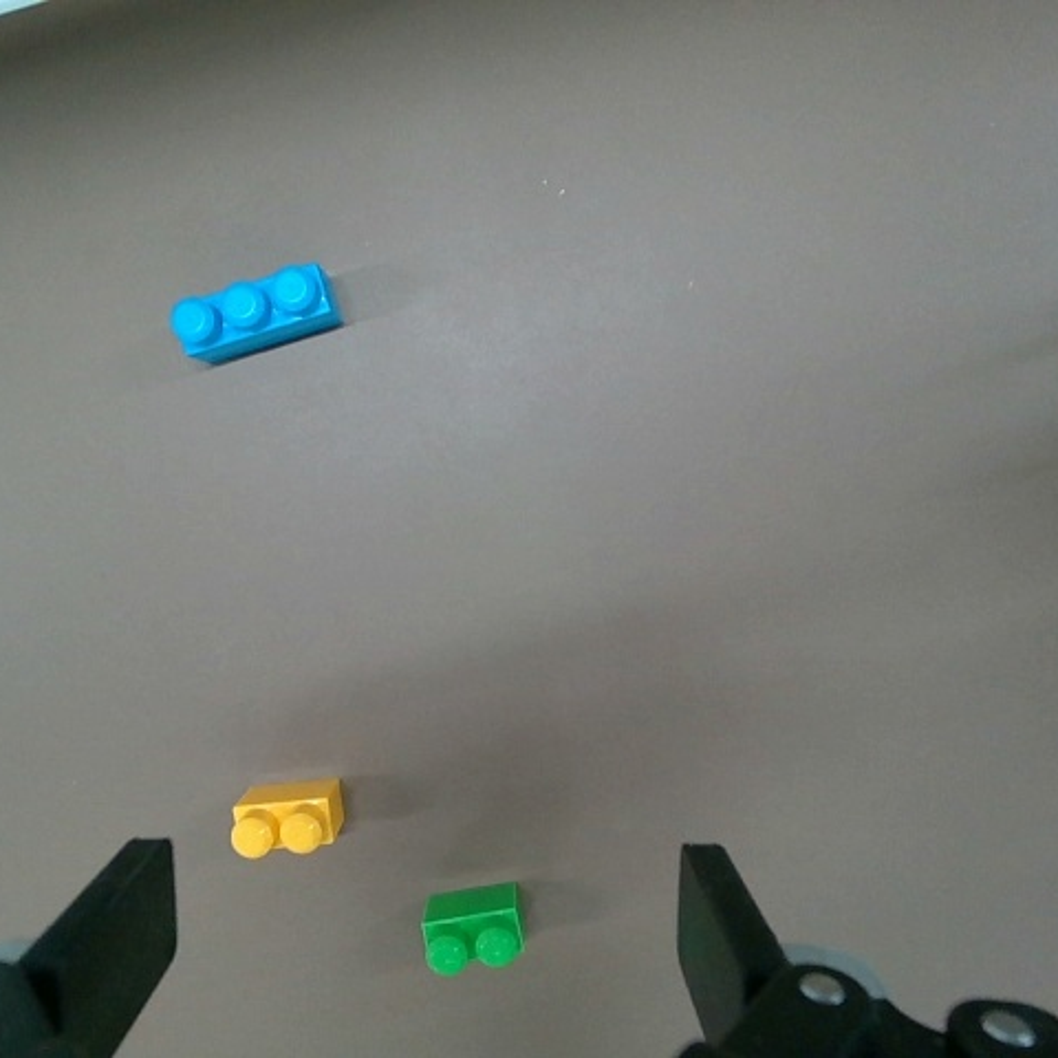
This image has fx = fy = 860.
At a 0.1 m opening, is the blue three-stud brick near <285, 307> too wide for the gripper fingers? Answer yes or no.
no
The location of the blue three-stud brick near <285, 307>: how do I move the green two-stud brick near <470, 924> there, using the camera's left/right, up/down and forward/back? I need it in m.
left: 0.112 m, up: 0.389 m and back: 0.028 m
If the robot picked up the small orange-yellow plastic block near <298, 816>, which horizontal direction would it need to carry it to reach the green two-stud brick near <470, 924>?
right
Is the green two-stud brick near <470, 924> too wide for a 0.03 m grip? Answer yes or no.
yes
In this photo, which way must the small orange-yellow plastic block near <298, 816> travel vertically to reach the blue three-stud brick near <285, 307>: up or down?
up
